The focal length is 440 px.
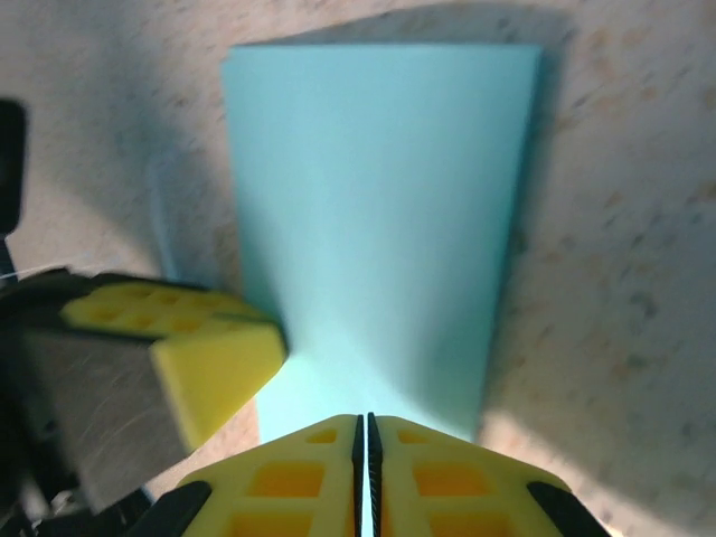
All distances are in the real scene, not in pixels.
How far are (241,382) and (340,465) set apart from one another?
74mm

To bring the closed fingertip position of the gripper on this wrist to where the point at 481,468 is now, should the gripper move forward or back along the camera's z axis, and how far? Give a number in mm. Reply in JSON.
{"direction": "back", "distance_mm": 27}

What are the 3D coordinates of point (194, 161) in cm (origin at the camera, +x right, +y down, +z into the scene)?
(-5.9, -3.9, 15.5)

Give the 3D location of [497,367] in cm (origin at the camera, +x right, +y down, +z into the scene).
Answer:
(2.9, 2.0, 9.3)

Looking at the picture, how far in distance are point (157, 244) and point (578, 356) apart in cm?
18.0

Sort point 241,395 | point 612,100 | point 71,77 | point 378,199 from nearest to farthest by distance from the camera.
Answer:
point 612,100 < point 378,199 < point 241,395 < point 71,77

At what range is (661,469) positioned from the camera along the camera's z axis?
0.076 m

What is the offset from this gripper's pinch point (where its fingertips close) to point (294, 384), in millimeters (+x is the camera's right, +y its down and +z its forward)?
(-24, 4, 60)

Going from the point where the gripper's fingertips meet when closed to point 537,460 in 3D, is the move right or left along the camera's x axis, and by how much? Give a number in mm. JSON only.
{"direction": "right", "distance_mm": 37}

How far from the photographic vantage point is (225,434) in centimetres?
21.1

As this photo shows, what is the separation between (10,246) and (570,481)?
60.8 centimetres

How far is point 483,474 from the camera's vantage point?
0.065 meters

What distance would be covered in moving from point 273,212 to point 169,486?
283 mm

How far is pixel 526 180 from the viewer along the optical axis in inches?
3.05

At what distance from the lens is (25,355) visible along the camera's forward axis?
0.378ft

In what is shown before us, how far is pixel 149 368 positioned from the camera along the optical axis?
0.116 m

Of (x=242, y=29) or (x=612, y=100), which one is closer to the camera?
(x=612, y=100)

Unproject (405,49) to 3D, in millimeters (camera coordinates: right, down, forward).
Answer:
(9, -44, 86)

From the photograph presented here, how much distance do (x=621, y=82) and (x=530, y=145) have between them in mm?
16

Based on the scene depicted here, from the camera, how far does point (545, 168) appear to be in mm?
75

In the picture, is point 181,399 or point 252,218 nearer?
point 181,399

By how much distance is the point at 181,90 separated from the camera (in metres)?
0.146

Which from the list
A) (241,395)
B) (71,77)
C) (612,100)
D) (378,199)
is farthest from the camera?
(71,77)

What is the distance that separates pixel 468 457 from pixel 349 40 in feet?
0.280

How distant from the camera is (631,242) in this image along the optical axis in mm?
69

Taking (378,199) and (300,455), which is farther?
(378,199)

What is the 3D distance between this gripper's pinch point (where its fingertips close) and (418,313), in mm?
30
